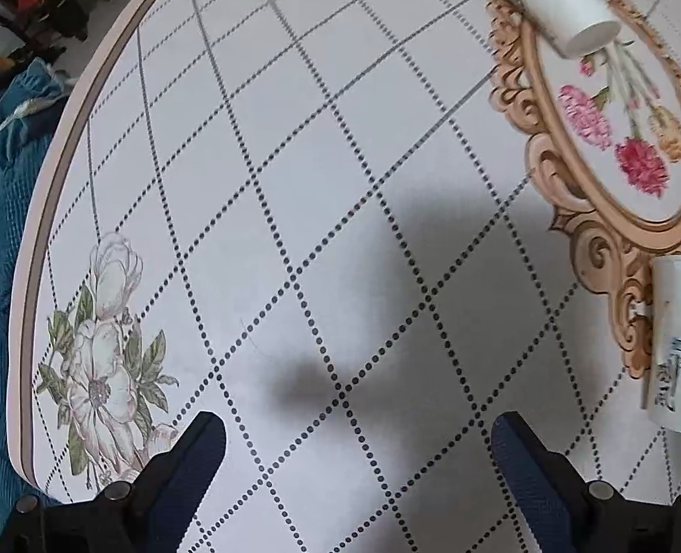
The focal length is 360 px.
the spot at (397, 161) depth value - 0.234 meters
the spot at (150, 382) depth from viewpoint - 0.228 meters
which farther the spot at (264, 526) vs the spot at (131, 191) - the spot at (131, 191)
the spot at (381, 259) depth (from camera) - 0.224 meters
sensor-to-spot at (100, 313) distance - 0.242 meters
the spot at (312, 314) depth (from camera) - 0.223 meters
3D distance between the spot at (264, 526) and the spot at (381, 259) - 0.200 meters
